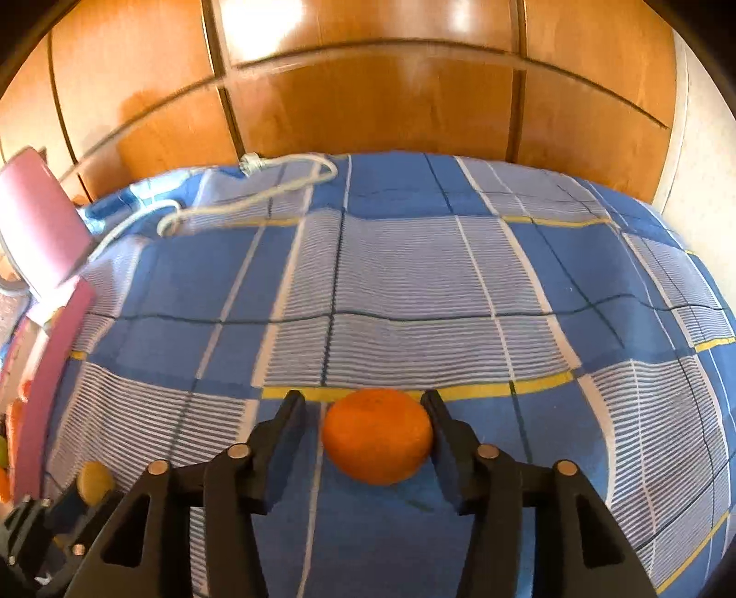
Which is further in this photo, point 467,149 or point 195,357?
point 467,149

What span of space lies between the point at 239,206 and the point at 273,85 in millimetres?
213

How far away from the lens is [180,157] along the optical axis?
317mm

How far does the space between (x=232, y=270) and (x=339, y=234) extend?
8.6 cm

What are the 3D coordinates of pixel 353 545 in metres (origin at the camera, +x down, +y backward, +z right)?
(0.087, -0.084, -0.003)

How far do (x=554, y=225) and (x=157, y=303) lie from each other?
13.73 inches

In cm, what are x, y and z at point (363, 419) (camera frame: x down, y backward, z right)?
(3.4, -9.2, 0.1)

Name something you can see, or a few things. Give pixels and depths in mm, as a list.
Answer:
- orange (378, 436): 88 mm

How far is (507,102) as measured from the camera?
256 mm

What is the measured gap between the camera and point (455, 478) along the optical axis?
0.222 ft

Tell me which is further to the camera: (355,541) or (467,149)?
(467,149)

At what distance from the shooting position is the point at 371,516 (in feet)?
0.304

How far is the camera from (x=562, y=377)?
121 mm

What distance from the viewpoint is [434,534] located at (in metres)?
0.085

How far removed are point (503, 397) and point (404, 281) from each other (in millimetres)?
91

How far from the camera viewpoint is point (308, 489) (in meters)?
0.102

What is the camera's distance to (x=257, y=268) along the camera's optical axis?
0.196 m
